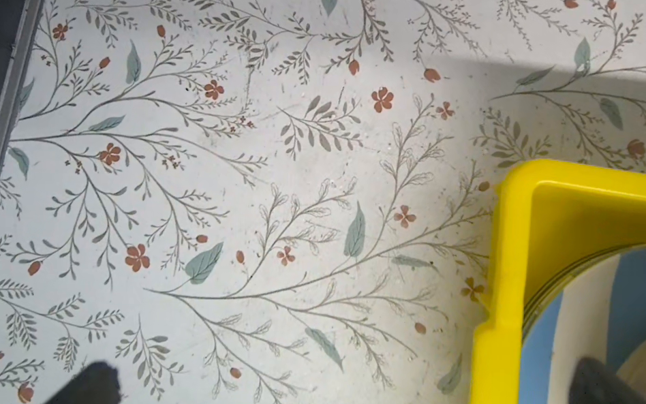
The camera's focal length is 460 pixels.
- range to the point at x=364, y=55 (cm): 32.8
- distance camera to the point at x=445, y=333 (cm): 31.8
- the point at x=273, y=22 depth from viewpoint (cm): 33.7
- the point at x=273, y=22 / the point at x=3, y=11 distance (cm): 25.4
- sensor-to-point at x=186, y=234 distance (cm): 34.4
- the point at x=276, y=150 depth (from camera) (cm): 33.6
